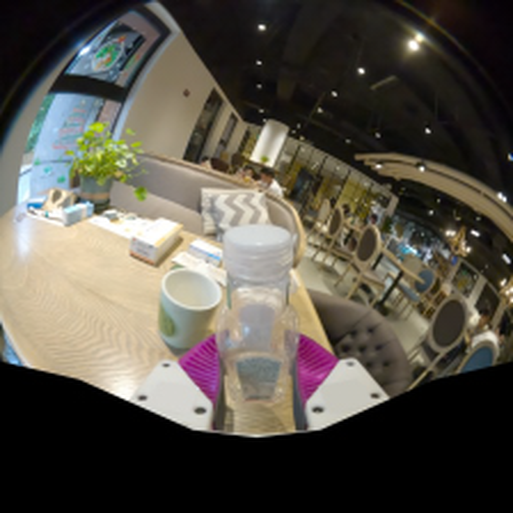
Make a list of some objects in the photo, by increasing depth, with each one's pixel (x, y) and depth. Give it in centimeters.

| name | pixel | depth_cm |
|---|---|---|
| white mug | [188, 298] | 30.3 |
| tissue box | [150, 246] | 39.2 |
| tissue box | [198, 248] | 51.7 |
| gray tufted armchair | [356, 330] | 75.4 |
| gray chevron pillow | [246, 209] | 129.7 |
| beige sofa | [175, 184] | 138.3 |
| round back chair | [369, 243] | 209.4 |
| round back chair | [335, 223] | 280.1 |
| round back chair | [411, 262] | 295.0 |
| round back chair | [324, 211] | 381.7 |
| green potted plant | [388, 225] | 557.9 |

